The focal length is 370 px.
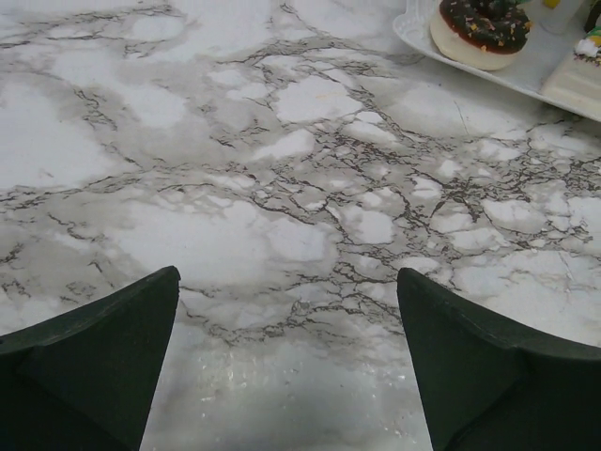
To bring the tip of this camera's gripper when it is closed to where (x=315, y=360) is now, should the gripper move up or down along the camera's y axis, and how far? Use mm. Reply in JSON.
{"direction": "down", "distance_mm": 43}

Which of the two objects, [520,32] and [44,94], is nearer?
[44,94]

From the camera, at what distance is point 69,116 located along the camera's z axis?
0.219 meters

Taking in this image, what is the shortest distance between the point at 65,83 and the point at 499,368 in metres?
0.274

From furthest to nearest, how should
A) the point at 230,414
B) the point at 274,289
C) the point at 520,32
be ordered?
the point at 520,32, the point at 274,289, the point at 230,414

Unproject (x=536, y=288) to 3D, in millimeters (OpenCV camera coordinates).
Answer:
(131, 33, 204)

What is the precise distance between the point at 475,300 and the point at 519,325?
4.61 inches

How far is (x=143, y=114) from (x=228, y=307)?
13.4 centimetres

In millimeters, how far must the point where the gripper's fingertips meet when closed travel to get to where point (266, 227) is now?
59

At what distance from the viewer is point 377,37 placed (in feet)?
0.925

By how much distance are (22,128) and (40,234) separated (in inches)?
2.87

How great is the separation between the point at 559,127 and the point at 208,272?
26.2 cm

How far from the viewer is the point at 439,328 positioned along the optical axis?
105 millimetres

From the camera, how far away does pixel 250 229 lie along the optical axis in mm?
201

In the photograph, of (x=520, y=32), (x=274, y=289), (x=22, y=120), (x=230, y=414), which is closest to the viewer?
(x=230, y=414)

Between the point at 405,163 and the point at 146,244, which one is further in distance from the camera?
the point at 405,163

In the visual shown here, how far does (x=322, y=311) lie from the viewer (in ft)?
0.610

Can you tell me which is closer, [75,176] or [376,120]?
[75,176]

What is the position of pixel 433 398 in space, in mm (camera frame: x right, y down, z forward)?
(39, 50, 109)

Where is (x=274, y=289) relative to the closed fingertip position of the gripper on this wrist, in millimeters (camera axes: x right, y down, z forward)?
(-8, 12, 39)

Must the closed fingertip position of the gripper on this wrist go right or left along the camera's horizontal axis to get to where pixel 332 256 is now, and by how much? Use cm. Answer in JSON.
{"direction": "right", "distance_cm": 2.3}

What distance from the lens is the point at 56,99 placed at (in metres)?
0.223

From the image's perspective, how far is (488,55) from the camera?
0.250m

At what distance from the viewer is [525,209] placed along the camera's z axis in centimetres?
22.7

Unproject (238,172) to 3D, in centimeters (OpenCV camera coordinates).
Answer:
(-3.8, -3.4, 21.6)

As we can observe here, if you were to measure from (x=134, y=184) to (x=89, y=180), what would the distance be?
0.081 ft

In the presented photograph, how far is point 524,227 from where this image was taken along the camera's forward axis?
0.221 m
